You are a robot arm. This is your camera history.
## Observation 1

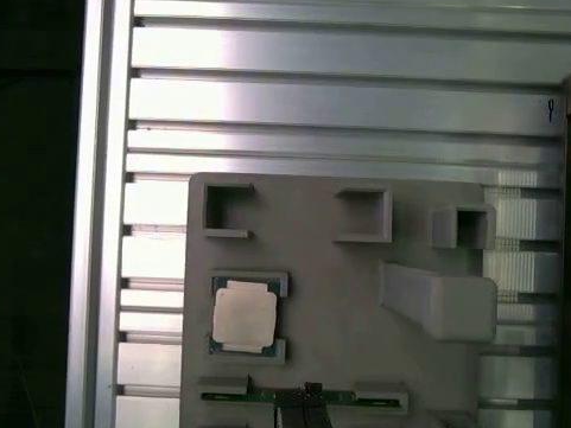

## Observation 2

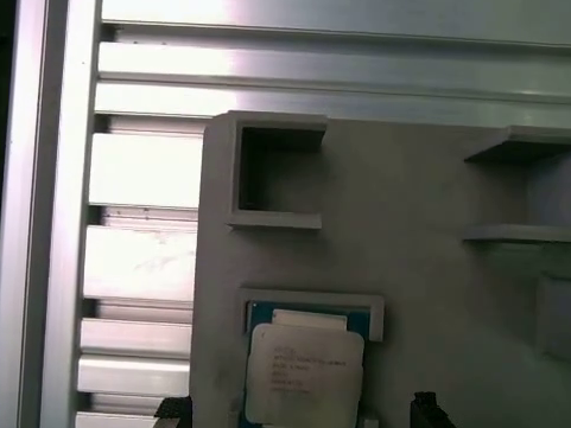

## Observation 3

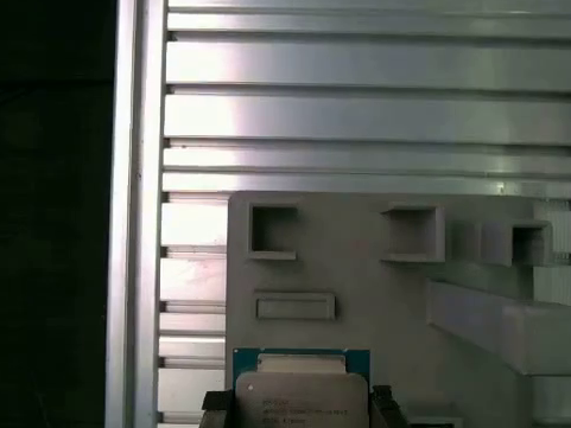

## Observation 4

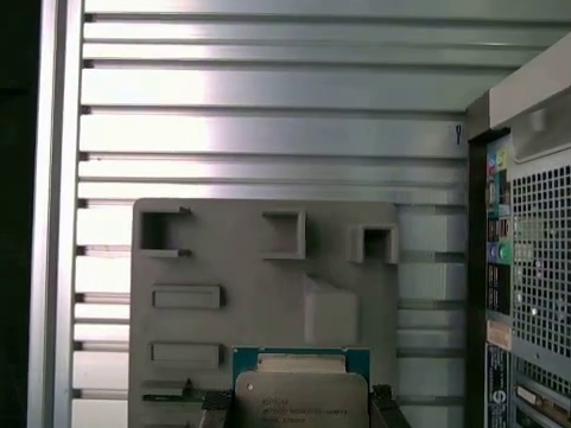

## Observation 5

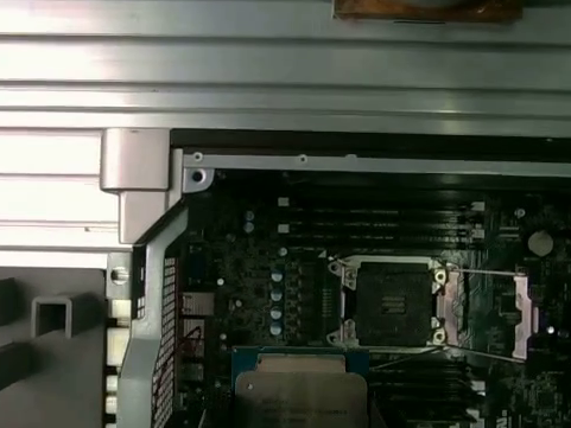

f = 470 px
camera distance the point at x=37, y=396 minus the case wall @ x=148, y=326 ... 14 cm
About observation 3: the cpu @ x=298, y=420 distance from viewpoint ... 15 cm
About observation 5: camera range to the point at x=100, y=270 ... 38 cm
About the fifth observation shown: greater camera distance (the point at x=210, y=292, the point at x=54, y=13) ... the point at x=54, y=13
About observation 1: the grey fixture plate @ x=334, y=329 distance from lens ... 34 cm
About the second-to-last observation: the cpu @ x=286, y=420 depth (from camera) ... 15 cm
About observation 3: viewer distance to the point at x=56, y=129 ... 119 cm
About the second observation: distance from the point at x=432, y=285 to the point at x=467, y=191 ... 4 cm
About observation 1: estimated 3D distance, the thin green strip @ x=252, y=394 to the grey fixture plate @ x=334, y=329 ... 7 cm
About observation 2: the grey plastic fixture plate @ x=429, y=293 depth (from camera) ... 19 cm
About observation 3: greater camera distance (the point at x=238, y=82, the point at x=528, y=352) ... the point at x=238, y=82
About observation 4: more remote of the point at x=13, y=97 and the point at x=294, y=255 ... the point at x=13, y=97
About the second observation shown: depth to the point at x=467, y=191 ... 20 cm
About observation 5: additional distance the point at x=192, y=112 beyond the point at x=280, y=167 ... 17 cm
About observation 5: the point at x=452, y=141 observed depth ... 22 cm
